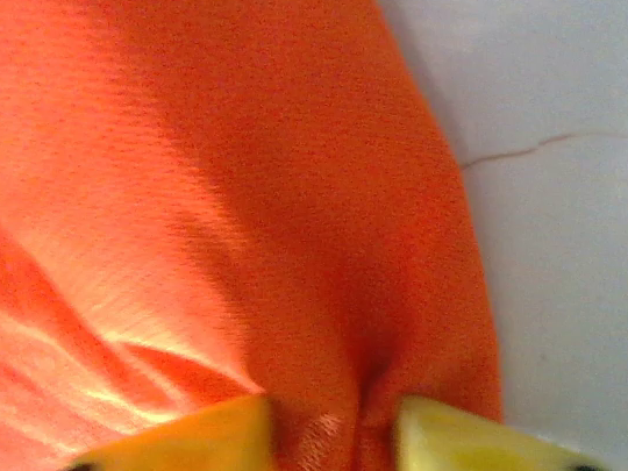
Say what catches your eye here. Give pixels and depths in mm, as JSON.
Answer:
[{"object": "orange cloth", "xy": [190, 184], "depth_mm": 83}]

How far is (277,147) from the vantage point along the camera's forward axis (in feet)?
0.27

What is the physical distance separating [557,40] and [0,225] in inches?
4.72

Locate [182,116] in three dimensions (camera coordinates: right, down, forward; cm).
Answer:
(-2.3, -2.1, 8.1)

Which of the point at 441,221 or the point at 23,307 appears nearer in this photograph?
the point at 441,221

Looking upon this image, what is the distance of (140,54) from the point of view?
0.260 feet

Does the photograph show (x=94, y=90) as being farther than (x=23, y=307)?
No

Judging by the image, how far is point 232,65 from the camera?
0.262 feet

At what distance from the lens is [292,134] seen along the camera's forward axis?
0.08 meters

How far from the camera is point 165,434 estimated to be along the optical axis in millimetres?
72

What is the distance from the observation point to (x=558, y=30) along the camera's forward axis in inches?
2.70

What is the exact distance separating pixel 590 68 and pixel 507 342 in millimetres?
49

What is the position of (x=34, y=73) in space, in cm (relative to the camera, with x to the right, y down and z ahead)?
(-5.0, -2.9, 8.4)

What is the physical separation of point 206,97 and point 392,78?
3.2 centimetres

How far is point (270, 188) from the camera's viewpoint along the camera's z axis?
0.09 metres

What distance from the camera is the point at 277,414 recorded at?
3.43 inches
